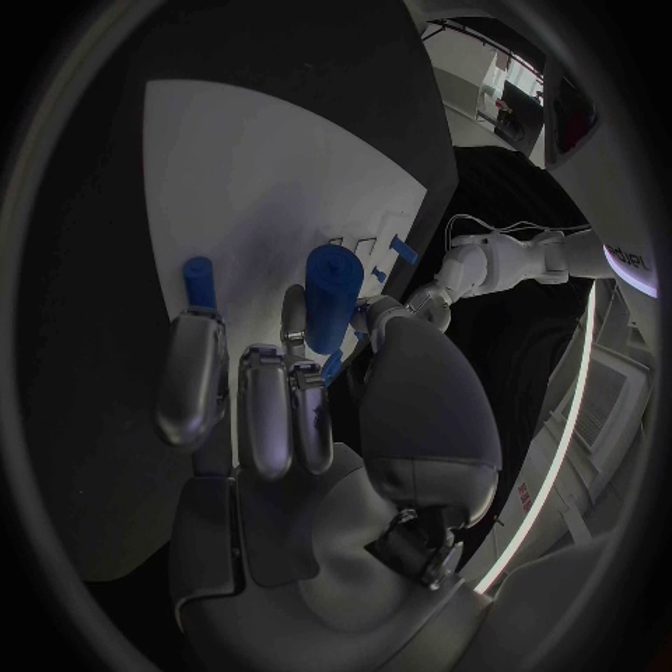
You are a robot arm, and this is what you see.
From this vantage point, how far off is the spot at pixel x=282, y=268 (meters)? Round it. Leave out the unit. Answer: 0.13
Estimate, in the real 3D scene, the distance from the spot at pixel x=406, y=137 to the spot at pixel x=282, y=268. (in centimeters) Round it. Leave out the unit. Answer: 18
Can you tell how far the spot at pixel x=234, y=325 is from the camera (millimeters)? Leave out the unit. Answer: 122
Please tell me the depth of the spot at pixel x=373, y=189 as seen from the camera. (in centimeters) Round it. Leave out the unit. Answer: 16
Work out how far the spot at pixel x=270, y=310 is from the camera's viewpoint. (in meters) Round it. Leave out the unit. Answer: 0.15
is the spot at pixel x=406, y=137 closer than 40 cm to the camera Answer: yes
